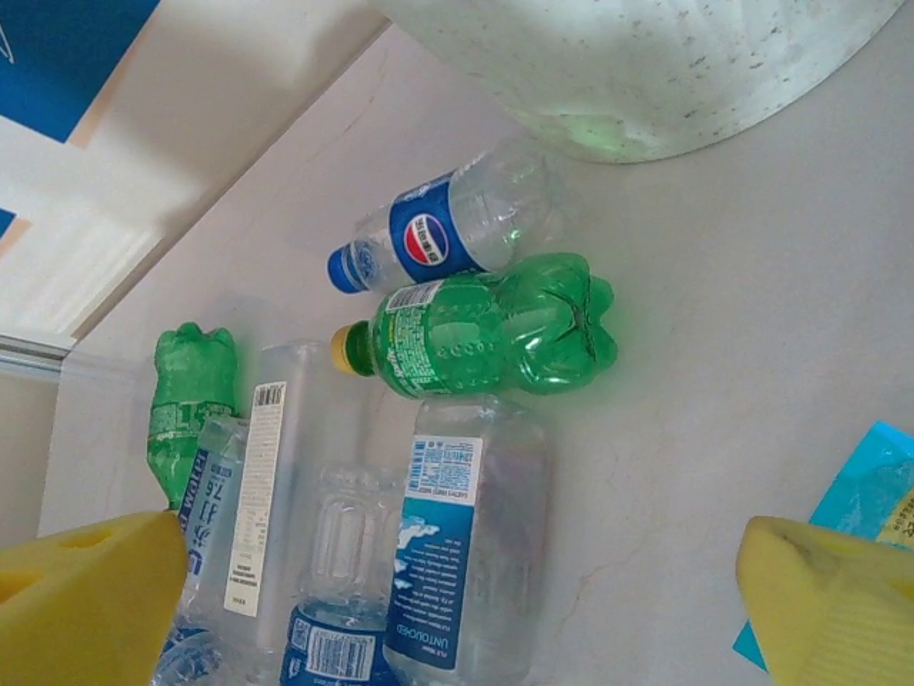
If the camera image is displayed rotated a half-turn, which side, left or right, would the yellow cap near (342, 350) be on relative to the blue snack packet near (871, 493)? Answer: right
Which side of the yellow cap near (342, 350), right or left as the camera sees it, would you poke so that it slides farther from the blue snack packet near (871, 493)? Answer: right
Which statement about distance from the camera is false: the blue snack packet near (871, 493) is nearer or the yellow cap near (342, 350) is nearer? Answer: the yellow cap is nearer
